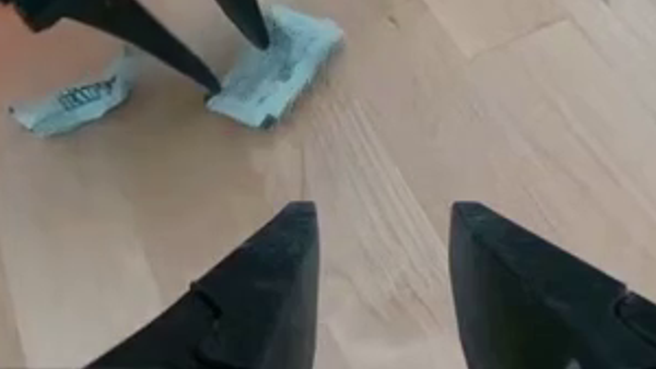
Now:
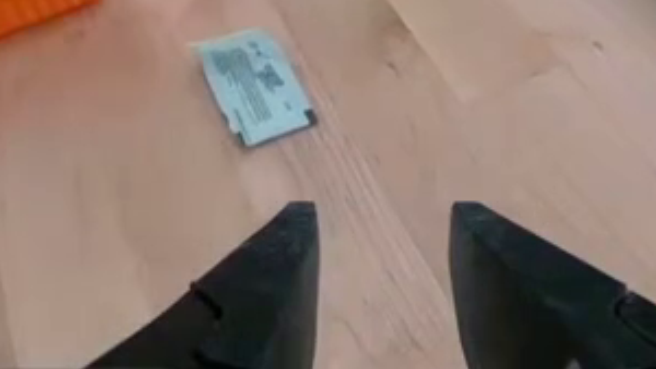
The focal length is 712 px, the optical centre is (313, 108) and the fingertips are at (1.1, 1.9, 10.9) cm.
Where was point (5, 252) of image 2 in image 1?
[4, 212]
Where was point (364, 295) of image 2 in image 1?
[364, 248]
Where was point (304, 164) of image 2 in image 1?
[304, 121]
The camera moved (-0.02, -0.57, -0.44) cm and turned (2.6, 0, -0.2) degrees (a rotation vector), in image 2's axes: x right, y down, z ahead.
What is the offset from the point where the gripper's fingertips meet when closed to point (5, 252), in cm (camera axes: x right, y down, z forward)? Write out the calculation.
In image 1: (4, 212)
Lens distortion: small
With the camera's turn undone = (4, 212) rotated by (-2.6, 0, 0.2) degrees = (1, 244)
Shift in y = 244 - 252 = -8 px, too small to triangulate
Estimated depth ≈ 26.0 cm
Right of the camera ≈ -11.4 cm
Down from the camera ≈ 5.3 cm
From the fingertips = (right, down, depth) - fingertips = (-11.4, 5.3, 26.0) - (1.1, 1.9, 10.9) = (-12.5, 3.4, 15.1) cm
Between the fingers? no
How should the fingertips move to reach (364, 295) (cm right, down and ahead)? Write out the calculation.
In image 1: (364, 248)
Lens distortion: small, but there's too little parallax to triangulate reliably
Estimated depth ≈ 24.4 cm
Right of the camera = (x - centre x) · depth / focal length = (364 - 313) · 24.4 / 712 = 1.7 cm
Down from the camera = (y - centre y) · depth / focal length = (295 - 108) · 24.4 / 712 = 6.4 cm
From the fingertips = (right, down, depth) - fingertips = (1.7, 6.4, 24.4) - (1.1, 1.9, 10.9) = (0.6, 4.5, 13.5) cm
Between the fingers? no
